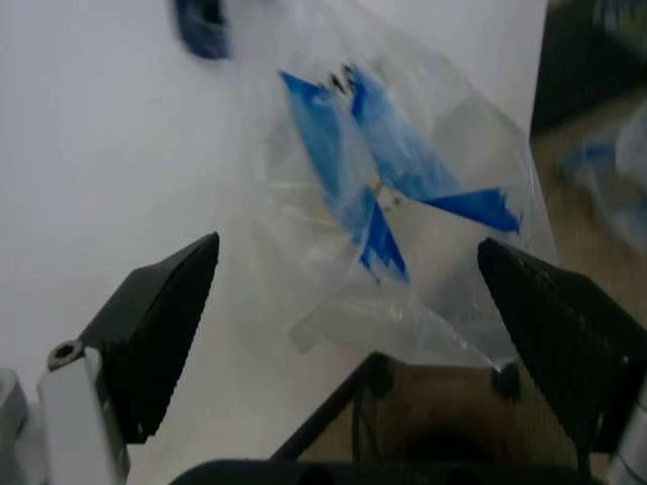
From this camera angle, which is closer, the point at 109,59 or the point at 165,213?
the point at 109,59

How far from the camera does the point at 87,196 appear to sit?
287mm

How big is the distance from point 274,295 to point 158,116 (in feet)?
0.730

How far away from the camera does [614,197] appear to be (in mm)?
727

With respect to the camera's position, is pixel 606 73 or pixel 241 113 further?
pixel 606 73

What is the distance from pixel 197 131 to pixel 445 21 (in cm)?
34.2

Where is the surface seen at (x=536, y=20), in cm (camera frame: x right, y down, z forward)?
(36.6, -28.5, 55.2)

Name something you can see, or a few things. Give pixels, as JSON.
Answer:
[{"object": "bag", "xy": [404, 213]}]

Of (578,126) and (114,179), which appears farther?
(578,126)

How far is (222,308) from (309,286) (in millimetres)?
125

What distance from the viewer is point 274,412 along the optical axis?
53.7cm

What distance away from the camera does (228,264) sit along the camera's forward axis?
1.280 ft

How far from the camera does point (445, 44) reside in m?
0.454

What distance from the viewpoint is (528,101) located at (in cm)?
63.1

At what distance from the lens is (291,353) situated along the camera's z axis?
1.664ft

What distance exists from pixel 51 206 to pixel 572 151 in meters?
1.073

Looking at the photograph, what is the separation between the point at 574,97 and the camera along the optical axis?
3.037ft

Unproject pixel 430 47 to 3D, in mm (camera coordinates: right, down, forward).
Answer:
(148, -199, 442)
